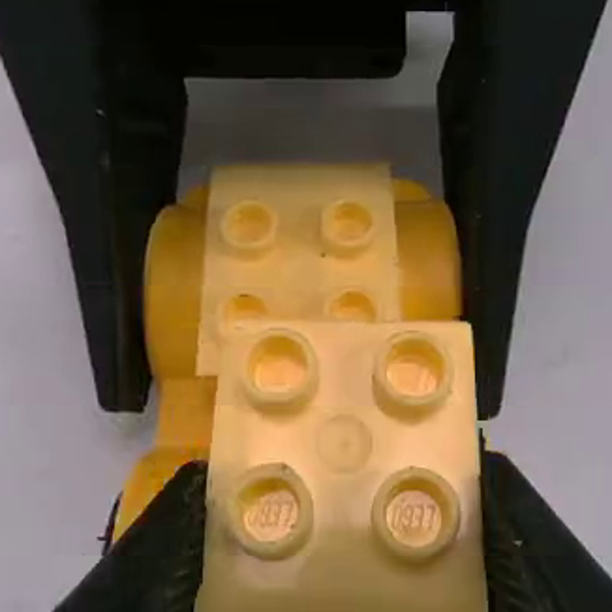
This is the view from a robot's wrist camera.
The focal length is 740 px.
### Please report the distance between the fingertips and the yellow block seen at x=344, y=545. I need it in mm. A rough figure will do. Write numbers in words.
Thirteen millimetres

